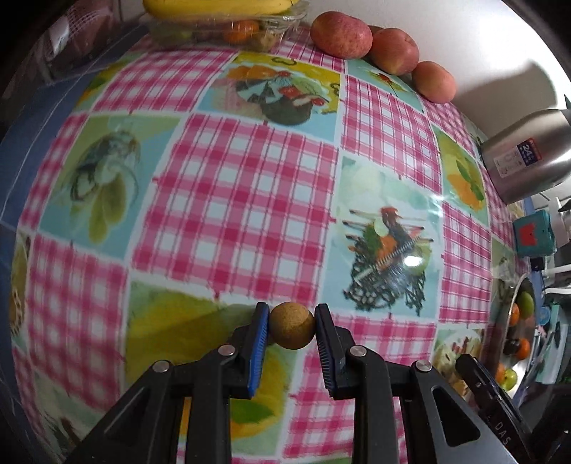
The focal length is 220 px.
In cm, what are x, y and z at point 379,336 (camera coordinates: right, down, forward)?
(6.7, 6.3, 14.4)

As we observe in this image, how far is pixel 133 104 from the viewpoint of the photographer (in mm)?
124

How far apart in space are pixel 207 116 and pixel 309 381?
0.21 metres

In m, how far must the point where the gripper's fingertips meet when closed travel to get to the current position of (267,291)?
0.02

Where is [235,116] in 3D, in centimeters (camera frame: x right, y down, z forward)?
(-4.2, -10.4, 14.3)

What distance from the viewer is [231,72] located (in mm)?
149

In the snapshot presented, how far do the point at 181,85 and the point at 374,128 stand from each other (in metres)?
0.18

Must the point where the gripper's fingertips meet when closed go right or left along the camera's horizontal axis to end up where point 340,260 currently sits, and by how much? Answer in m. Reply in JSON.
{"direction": "right", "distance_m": 0.035}

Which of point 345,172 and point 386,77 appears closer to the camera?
point 345,172

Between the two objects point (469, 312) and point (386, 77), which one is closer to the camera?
point (469, 312)

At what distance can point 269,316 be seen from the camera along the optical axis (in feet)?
0.35

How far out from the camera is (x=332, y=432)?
124 millimetres

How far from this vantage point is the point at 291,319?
101 mm

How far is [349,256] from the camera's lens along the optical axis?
0.486ft

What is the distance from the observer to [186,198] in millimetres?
128

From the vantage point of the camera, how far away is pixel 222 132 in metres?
0.14

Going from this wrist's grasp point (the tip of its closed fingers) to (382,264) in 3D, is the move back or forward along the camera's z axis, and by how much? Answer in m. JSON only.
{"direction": "forward", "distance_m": 0.023}

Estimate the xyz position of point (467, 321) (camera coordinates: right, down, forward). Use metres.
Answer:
(0.193, 0.076, 0.171)

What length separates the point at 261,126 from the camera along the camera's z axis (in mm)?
146

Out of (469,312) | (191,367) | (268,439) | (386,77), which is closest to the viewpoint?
(191,367)

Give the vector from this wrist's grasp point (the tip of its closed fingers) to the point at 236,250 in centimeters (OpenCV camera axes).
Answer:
(-3.2, -3.5, 0.1)

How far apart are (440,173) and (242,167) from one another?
8.05 inches

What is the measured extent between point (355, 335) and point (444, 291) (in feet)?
0.34

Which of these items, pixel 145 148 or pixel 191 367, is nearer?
pixel 191 367

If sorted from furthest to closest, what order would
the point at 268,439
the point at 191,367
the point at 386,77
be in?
the point at 386,77 → the point at 268,439 → the point at 191,367

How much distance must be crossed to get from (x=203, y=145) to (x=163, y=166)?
0.106 feet

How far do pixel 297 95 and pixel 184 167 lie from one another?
11.6 centimetres
